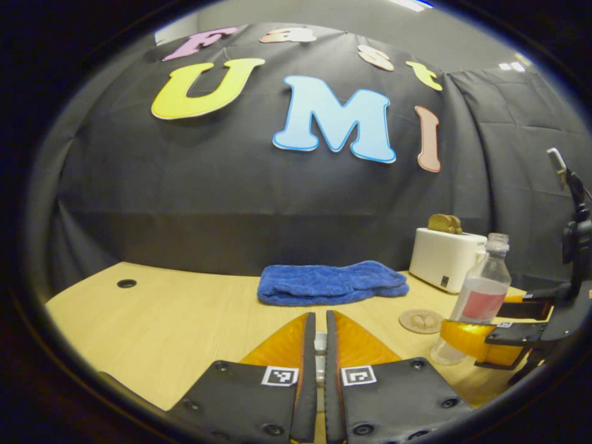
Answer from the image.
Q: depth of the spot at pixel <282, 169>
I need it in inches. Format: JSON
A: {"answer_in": 19.7}
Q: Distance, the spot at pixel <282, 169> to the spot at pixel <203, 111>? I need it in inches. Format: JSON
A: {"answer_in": 12.4}
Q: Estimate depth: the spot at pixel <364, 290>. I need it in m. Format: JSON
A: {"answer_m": 0.398}
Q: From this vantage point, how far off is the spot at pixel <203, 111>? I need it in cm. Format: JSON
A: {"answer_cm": 43.4}
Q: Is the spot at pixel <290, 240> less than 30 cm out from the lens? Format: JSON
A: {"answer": false}
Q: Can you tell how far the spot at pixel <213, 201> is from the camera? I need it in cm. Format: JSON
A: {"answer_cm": 48.0}
